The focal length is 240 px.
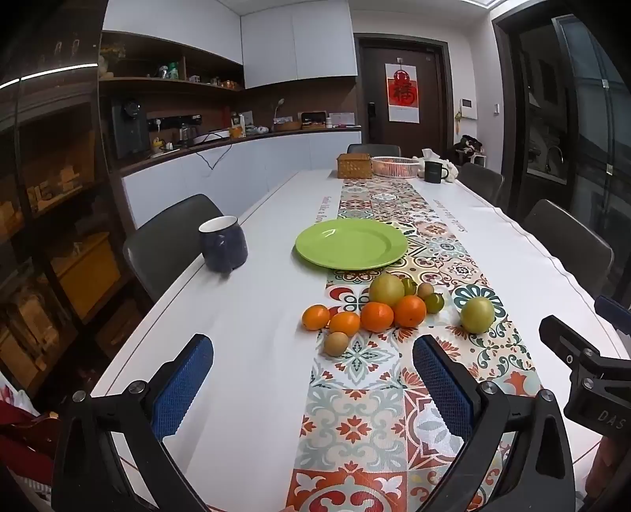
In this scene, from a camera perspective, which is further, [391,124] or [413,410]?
[391,124]

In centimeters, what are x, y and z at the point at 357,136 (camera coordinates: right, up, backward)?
(38.8, 114.4, -186.0)

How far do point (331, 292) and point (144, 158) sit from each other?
1479 mm

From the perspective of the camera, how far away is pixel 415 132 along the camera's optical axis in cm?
211.2

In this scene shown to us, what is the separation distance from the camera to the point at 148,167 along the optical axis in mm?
808

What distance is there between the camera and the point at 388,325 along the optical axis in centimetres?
27.6

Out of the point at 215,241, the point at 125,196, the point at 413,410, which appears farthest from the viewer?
the point at 125,196

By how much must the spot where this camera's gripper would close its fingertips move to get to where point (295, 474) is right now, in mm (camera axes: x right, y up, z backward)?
(-15, -143, -21)

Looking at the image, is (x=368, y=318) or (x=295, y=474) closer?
(x=295, y=474)

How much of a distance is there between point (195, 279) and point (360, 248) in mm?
330

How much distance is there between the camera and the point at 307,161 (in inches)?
80.33

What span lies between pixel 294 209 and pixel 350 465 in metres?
0.67

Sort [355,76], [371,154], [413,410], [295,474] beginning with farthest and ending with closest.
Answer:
1. [355,76]
2. [371,154]
3. [413,410]
4. [295,474]

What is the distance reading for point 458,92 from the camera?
1.61 m

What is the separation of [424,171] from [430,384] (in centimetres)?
112.3

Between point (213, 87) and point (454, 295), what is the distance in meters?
2.15

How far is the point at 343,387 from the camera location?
22.9cm

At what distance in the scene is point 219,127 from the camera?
1.93 m

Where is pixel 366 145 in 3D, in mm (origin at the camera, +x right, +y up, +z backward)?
(364, 823, -1456)

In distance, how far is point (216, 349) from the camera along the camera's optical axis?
0.925 feet

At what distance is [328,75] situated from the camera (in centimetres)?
157.9

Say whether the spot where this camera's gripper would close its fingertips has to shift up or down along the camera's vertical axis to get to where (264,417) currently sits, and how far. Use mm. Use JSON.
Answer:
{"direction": "down", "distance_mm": 114}

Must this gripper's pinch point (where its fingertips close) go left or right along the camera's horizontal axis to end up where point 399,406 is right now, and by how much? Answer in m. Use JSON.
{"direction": "right", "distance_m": 0.086}

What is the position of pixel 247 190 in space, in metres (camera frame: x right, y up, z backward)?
(-0.500, 0.590, -1.747)

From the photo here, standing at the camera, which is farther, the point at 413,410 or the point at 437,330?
the point at 437,330

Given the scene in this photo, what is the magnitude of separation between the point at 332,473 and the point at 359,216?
587 millimetres

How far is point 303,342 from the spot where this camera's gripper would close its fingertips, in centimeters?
16.8
